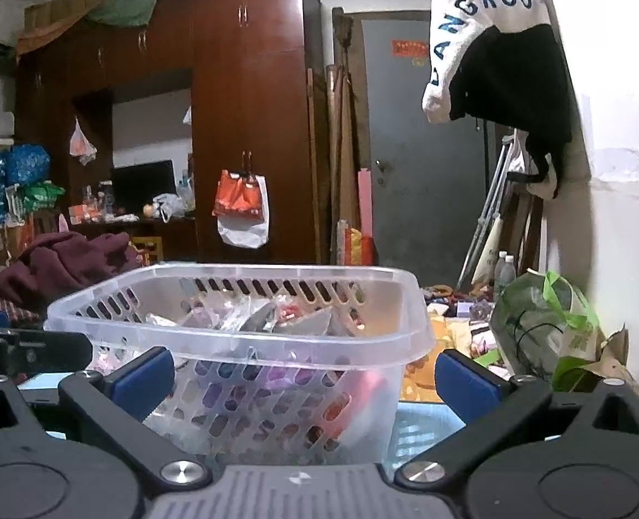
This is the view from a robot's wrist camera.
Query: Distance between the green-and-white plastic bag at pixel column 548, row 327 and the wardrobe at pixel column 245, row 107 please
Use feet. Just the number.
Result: 7.0
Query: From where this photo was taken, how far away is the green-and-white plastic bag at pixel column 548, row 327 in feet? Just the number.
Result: 2.8
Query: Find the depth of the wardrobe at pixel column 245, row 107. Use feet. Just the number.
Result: 7.9
